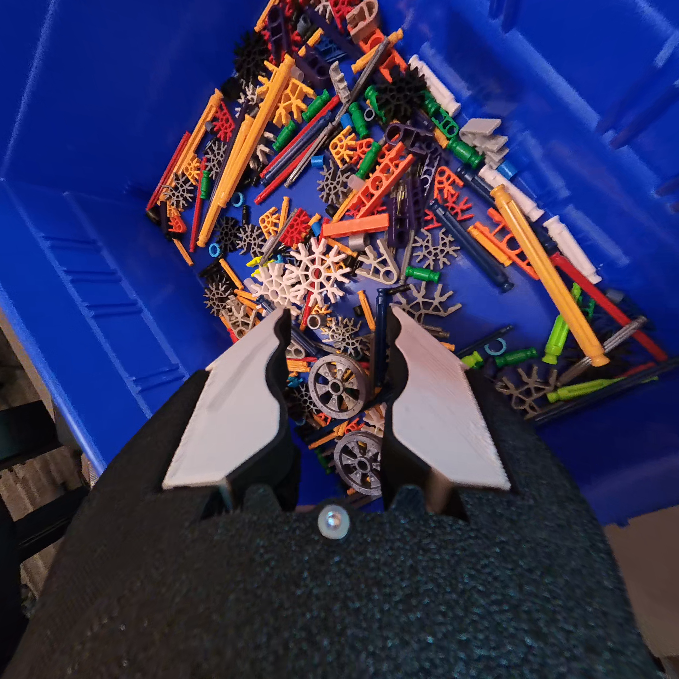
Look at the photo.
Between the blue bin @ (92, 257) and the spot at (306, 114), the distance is 145 mm.
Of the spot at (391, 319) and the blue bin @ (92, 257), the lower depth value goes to the spot at (391, 319).
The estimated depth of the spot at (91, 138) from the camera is 161 mm.
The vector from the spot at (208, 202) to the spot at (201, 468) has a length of 192 mm.
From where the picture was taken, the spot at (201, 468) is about 64 mm away.
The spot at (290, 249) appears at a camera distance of 178 mm.
